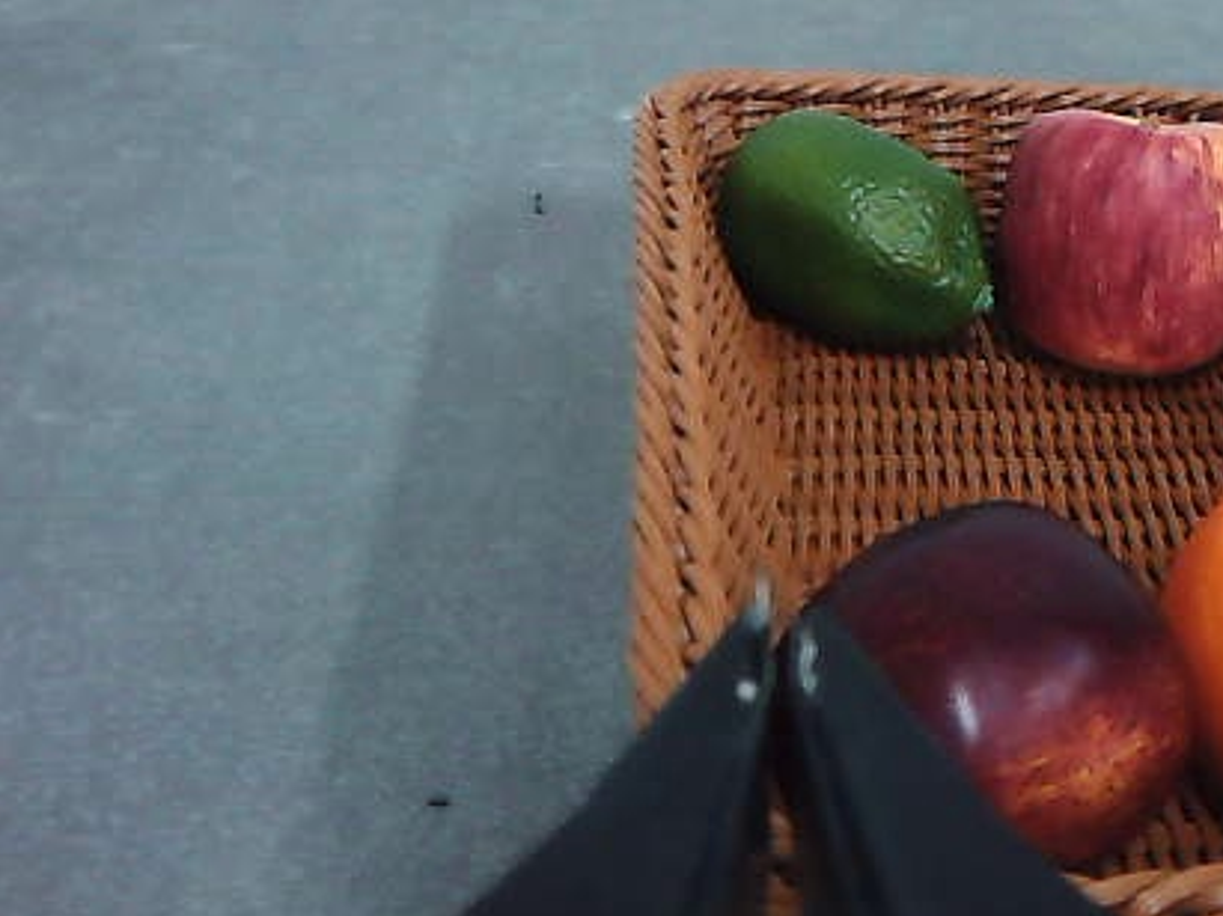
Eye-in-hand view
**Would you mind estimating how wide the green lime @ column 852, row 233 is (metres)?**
Roughly 0.057 m

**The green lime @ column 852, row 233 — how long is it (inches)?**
Roughly 3.2 in

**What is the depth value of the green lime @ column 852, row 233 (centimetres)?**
Roughly 35.3 cm

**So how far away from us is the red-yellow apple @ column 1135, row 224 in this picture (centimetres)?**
Roughly 33.8 cm

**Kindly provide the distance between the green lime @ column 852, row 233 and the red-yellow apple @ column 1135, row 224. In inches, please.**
Roughly 2.8 in

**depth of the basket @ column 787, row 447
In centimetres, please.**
Roughly 34.0 cm

